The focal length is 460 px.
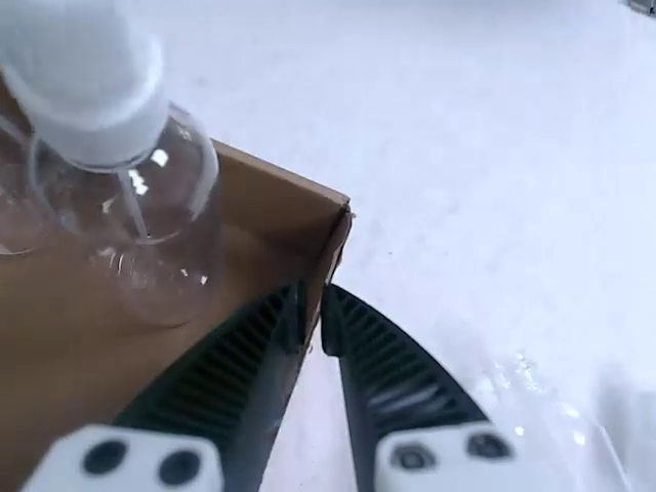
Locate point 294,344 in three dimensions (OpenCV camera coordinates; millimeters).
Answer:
(-12, 28, 132)

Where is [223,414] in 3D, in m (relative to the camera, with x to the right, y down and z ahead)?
(-0.021, 0.032, 0.088)

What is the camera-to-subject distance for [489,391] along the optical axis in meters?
0.199

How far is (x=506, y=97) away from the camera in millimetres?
279

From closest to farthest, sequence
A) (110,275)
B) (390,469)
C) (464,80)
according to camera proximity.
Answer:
1. (390,469)
2. (110,275)
3. (464,80)

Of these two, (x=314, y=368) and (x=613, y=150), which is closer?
(x=314, y=368)

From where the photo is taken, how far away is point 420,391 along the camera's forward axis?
3.65 inches

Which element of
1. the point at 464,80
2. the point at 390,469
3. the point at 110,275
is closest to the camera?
the point at 390,469

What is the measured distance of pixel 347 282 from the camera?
0.205 m

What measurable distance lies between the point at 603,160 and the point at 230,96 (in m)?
0.217

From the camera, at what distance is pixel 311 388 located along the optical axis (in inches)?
7.22

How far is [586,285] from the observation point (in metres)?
0.235

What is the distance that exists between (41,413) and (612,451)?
0.228 metres

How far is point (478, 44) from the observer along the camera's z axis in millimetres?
293

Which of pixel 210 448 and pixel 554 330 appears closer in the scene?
pixel 210 448

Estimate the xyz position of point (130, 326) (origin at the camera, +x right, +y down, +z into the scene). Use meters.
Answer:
(-0.079, 0.031, 0.179)

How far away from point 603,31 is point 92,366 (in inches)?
14.67

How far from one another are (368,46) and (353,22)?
0.067ft

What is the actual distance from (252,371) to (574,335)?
179 mm

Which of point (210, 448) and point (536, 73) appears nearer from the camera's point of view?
point (210, 448)

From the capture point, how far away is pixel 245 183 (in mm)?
165

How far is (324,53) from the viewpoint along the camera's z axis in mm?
261

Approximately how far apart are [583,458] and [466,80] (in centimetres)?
20.8
